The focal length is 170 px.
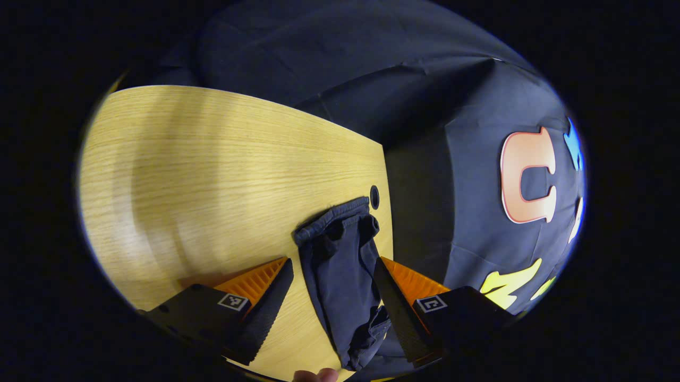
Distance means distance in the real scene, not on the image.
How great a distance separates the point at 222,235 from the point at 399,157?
0.466 metres

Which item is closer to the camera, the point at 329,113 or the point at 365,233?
the point at 365,233

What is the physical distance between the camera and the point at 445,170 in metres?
0.369

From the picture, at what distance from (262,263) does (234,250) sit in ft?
0.098

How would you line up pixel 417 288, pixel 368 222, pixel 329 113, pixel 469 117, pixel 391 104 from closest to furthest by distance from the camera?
pixel 417 288
pixel 368 222
pixel 469 117
pixel 391 104
pixel 329 113

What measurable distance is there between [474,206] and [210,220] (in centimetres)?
50.7

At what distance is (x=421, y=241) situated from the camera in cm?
43.6

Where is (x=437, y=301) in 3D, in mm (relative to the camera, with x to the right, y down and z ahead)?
(53, 65, 61)

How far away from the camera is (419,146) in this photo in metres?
0.406

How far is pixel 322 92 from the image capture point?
1.452 feet

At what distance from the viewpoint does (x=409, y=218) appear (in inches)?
17.90

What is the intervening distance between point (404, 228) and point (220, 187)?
477 mm

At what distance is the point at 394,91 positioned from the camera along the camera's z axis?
397 millimetres

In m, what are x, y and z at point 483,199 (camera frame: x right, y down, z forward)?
(0.380, 0.016, 0.325)

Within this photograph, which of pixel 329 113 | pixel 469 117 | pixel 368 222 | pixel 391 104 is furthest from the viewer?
pixel 329 113

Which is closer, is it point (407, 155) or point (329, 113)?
point (407, 155)

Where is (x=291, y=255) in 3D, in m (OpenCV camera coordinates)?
(-0.046, 0.069, 0.151)

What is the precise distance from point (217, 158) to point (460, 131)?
48.9 cm

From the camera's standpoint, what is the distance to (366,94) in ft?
1.426

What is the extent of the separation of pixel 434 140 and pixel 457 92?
19.1 cm

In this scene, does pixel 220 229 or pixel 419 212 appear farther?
pixel 419 212

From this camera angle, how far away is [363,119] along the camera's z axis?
489 millimetres

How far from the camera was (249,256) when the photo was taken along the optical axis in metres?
0.113
